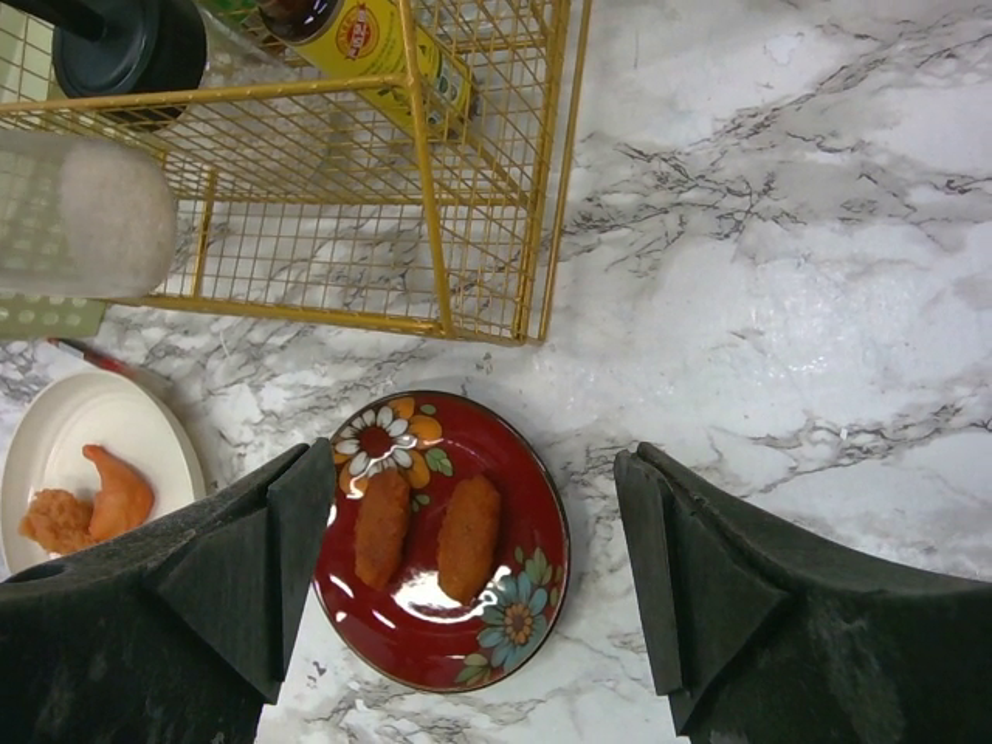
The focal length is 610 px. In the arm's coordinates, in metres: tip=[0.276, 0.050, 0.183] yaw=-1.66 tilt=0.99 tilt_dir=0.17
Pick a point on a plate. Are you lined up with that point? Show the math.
Plate: pixel (436, 644)
Going straight down, the gripper lands at: (619, 436)
Gap right in the picture ≈ -0.101 m
Gap up in the picture ≈ -0.110 m
Picture right, in the arm's axes = (cos(yaw), sin(yaw)) = (cos(-1.66), sin(-1.66)) = (-0.089, -0.996)
Picture up, in the arm's axes = (-sin(yaw), cos(yaw)) = (0.996, -0.089)
Move = gap right · picture right + gap up · picture up = -0.101 · (-0.089, -0.996) + (-0.110) · (0.996, -0.089) = (-0.101, 0.110) m
Goal = tip + move = (0.276, 0.050) + (-0.101, 0.110) = (0.175, 0.160) m
Length of the move = √((-0.101)² + 0.110²) = 0.149 m
Lined up (within 0.02 m)? 0.149 ≥ 0.02, so no
